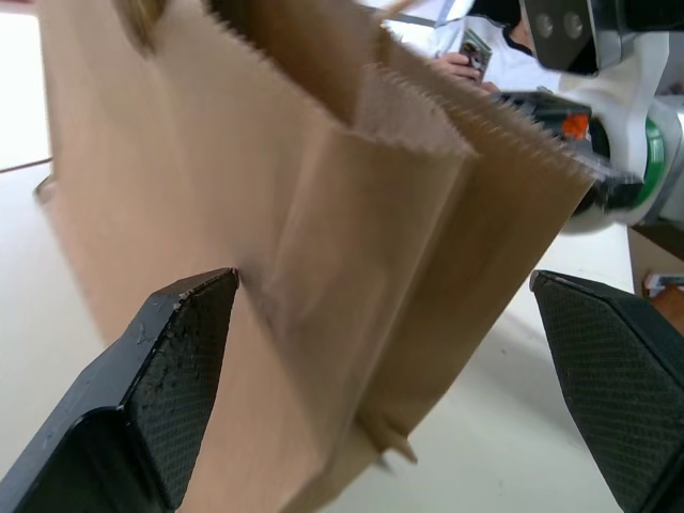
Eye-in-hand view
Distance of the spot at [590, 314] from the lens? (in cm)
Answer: 7.8
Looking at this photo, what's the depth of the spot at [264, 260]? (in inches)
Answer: 3.6
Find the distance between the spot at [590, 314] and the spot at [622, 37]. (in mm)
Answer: 126
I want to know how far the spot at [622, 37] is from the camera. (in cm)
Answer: 14.9
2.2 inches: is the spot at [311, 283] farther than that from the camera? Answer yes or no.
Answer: Yes
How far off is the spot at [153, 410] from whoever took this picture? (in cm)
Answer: 6.1
